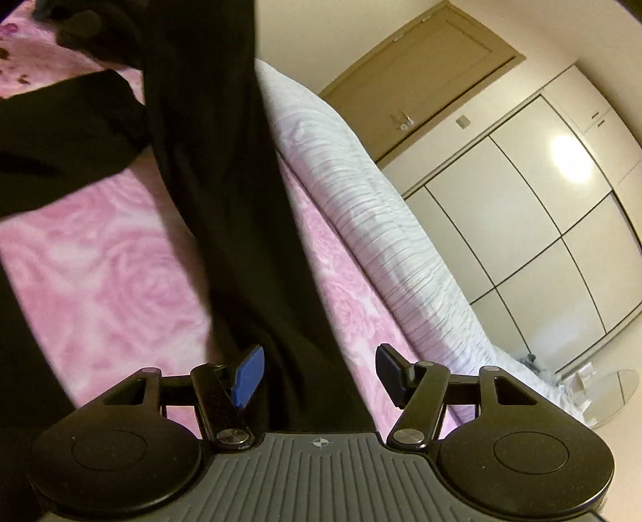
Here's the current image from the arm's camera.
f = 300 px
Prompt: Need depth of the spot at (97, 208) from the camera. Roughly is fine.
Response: 0.23 m

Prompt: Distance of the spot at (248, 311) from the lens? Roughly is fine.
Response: 0.28 m

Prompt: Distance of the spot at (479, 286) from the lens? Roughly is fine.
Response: 1.85 m

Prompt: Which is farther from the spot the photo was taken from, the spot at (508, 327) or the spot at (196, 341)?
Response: the spot at (508, 327)

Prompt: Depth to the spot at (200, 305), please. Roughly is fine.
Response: 0.27 m

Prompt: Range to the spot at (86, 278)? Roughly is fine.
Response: 0.19 m

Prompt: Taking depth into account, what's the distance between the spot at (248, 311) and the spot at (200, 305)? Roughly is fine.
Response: 0.05 m

